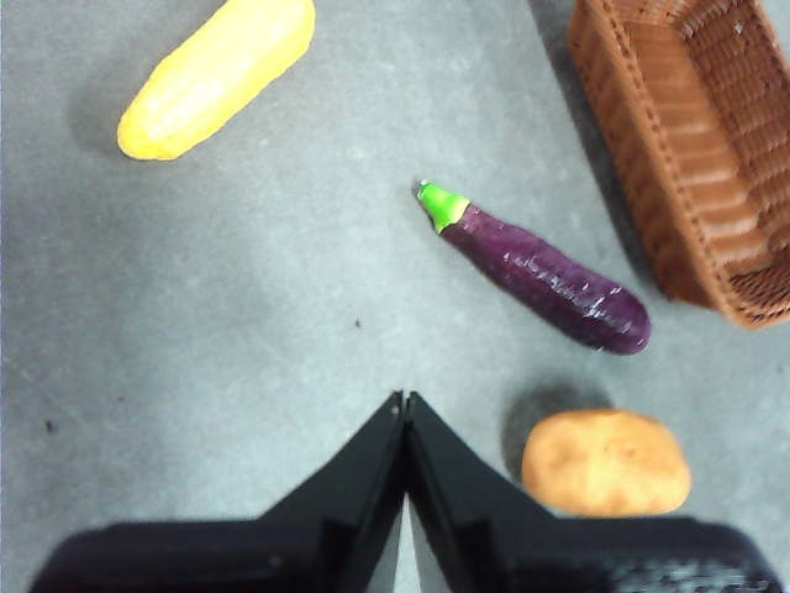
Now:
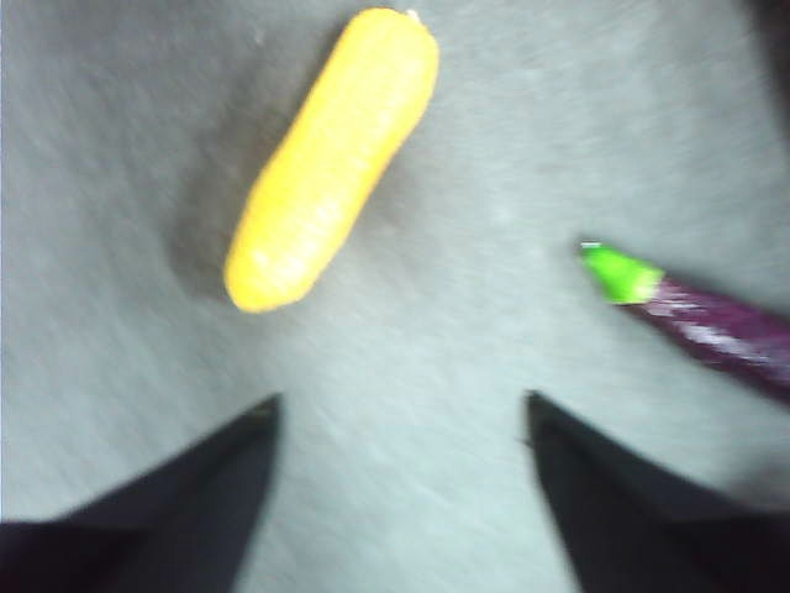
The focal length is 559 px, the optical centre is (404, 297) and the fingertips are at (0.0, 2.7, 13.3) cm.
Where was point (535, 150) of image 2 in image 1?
[387, 116]
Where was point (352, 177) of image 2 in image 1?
[240, 69]
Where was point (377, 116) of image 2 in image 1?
[267, 30]
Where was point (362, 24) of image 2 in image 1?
out of view
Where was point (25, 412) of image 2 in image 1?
out of view
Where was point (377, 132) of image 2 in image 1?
[265, 43]
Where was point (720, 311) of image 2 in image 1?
[512, 233]
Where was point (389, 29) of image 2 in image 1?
out of view
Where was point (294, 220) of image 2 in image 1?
[187, 82]
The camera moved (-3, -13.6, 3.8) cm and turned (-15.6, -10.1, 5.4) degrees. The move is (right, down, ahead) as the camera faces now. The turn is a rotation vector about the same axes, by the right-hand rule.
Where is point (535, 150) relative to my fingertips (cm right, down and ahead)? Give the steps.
Match in image 1: (387, 116)
Lens distortion: small
Corrected for the turn = (387, 116) rotated by (15.6, 10.1, -5.4) degrees = (464, -78)
Shift in y = -78 - 150 = -228 px
Pixels from centre = -78 - 297 = -375 px
Depth = (focal length · move down - pixels from centre · move ahead) / shift = (559 · (-13.6) - (-375) · 3.8) / (-228) = (-7602.4 - (-1425)) / (-228) = -6177.4 / (-228) = 27.1 cm
Right of the camera = (x - centre x) · depth / focal length = (535 - 404) · 27.1 / 559 = 6.4 cm
Down from the camera = (y - centre y) · depth / focal length = (150 - 297) · 27.1 / 559 = -7.1 cm
From the fingertips = (right, down, depth) - fingertips = (6.4, -7.1, 27.1) - (0.0, 2.7, 13.3) = (6.4, -9.8, 13.8) cm
Between the fingers? no
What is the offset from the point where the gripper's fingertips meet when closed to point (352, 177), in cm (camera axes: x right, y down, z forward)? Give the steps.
Match in image 1: (240, 69)
Lens distortion: small
Corrected for the turn = (240, 69) rotated by (15.6, 10.1, -5.4) degrees = (295, -106)
Shift in y = -106 - 177 = -283 px
Pixels from centre = -106 - 297 = -403 px
Depth = (focal length · move down - pixels from centre · move ahead) / shift = (559 · (-13.6) - (-403) · 3.8) / (-283) = (-7602.4 - (-1531.4)) / (-283) = -6071 / (-283) = 21.5 cm
Right of the camera = (x - centre x) · depth / focal length = (352 - 404) · 21.5 / 559 = -2.0 cm
Down from the camera = (y - centre y) · depth / focal length = (177 - 297) · 21.5 / 559 = -4.6 cm
From the fingertips = (right, down, depth) - fingertips = (-2.0, -4.6, 21.5) - (0.0, 2.7, 13.3) = (-2.0, -7.3, 8.2) cm
Between the fingers? no
